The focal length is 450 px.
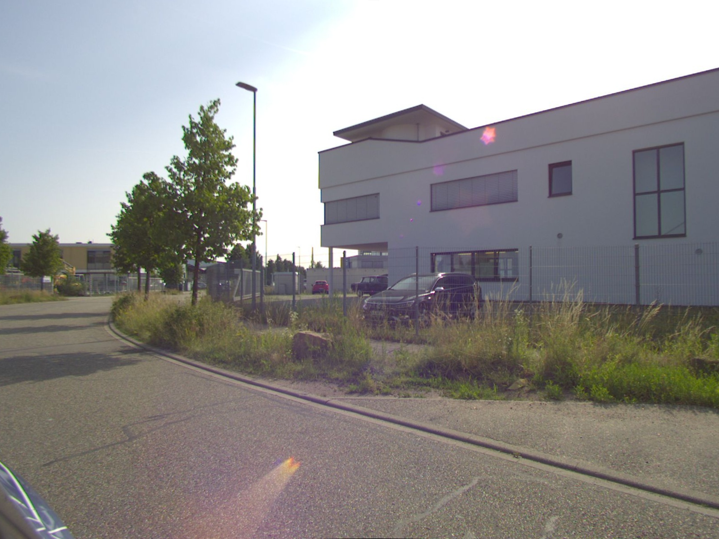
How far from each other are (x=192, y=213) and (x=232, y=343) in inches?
142

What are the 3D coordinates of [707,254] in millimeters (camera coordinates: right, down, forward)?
(13385, -584, 16747)

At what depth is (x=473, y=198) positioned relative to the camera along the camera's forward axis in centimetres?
2366

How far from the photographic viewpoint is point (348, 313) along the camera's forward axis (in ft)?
39.4

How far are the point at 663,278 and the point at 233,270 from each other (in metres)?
17.6

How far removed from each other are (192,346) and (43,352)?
3.22 metres

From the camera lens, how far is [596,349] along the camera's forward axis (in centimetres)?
672

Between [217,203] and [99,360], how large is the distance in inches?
156

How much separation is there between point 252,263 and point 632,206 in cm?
1573

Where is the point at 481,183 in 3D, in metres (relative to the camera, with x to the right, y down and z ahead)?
(6.47, -4.38, 23.40)

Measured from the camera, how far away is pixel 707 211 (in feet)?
55.1

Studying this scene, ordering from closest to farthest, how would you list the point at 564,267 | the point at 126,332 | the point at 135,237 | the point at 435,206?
the point at 126,332 < the point at 135,237 < the point at 564,267 < the point at 435,206

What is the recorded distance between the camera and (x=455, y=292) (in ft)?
32.5

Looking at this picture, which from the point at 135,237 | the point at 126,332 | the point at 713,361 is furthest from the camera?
the point at 135,237

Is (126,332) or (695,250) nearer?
(126,332)

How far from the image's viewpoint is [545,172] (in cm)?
2105

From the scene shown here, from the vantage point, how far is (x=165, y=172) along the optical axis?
35.6ft

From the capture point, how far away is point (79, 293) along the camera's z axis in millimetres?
50999

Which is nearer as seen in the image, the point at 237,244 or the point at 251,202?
the point at 237,244

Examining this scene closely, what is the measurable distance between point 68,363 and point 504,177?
19.9 metres

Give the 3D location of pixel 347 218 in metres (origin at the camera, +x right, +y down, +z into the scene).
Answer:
(-0.82, -3.36, 30.04)

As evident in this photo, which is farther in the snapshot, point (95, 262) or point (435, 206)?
point (95, 262)

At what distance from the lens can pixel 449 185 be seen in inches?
970
